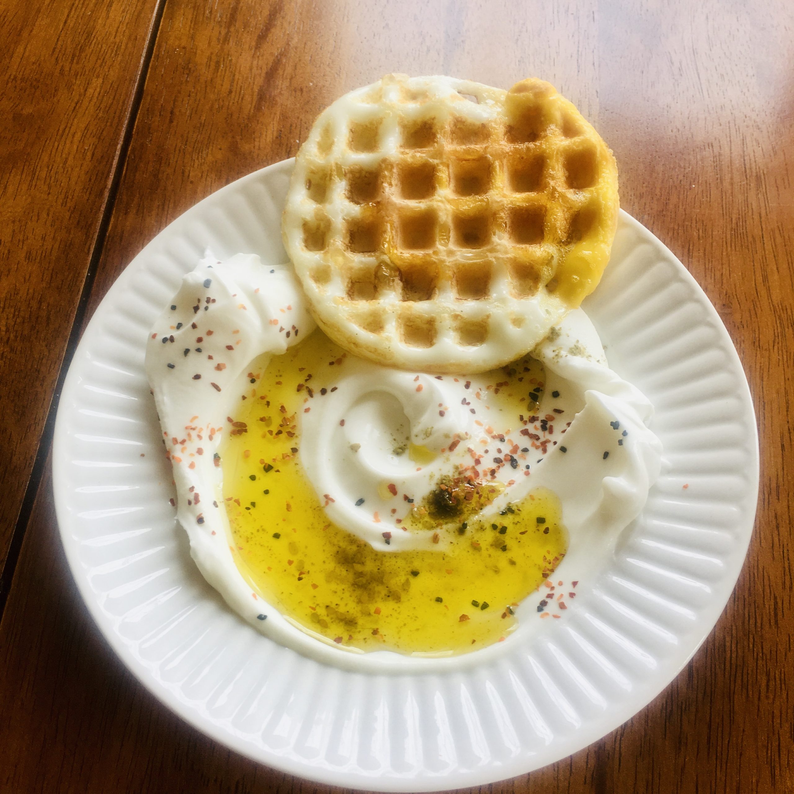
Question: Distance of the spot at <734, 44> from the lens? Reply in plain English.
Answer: Approximately 30.6 centimetres.

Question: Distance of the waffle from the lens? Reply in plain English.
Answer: Approximately 25.1 centimetres.

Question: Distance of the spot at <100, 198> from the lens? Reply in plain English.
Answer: Approximately 28.3 centimetres.

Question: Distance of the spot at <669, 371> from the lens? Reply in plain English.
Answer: Approximately 24.2 centimetres.

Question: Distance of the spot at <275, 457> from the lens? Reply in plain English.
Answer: Approximately 24.3 centimetres.

